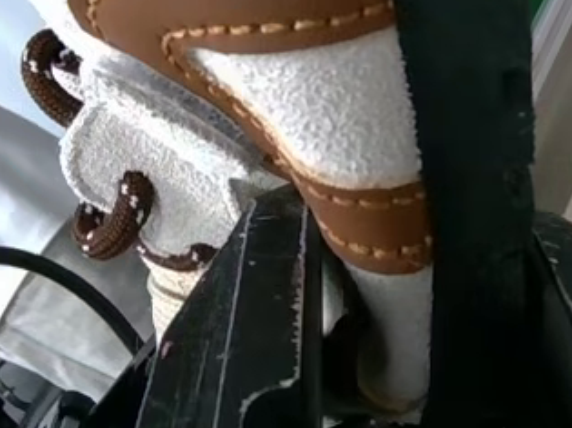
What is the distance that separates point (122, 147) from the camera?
10.5cm

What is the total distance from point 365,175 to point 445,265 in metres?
0.013

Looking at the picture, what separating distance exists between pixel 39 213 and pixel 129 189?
838mm

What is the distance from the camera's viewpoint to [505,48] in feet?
0.197

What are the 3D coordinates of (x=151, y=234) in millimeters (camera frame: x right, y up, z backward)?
(-23, -3, -125)

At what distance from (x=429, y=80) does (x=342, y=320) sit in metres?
0.031

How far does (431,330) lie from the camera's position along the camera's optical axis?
0.075 m

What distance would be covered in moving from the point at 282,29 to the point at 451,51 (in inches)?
0.57

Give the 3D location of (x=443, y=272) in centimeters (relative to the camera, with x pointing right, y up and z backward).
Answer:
(1.5, -0.6, -6.9)

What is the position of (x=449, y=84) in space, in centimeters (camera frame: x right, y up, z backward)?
(1.4, 1.1, -6.0)

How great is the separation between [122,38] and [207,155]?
0.025 meters

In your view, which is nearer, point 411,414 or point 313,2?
point 313,2

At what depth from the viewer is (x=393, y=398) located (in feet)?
0.278

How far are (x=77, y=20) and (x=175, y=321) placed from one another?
3.1cm

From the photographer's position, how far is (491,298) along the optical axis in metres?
0.072

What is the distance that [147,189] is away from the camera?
112 millimetres

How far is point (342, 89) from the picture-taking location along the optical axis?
0.197ft

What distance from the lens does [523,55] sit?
60mm

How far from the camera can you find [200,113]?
0.080 metres
